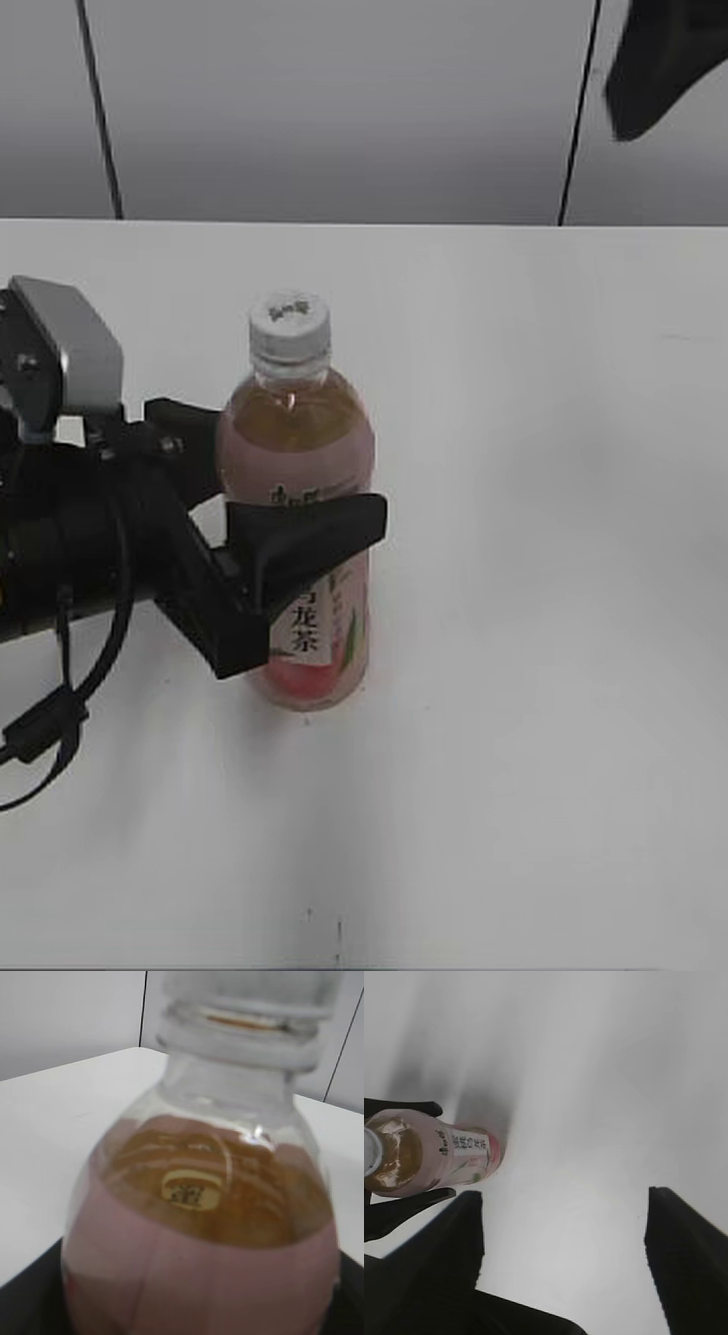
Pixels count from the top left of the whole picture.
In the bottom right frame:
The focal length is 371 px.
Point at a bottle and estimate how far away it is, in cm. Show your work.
Position in the image: (424, 1157)
Edge pixels: (413, 1110), (413, 1194)
Size in pixels = 1194 − 1110 = 84 px
Real size ≈ 5.8 cm
Distance = focal length × real size / size in pixels = 371 × 5.8 / 84 = 25.6 cm
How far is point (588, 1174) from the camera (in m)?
0.40
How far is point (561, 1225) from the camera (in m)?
0.41
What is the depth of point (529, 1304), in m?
0.41
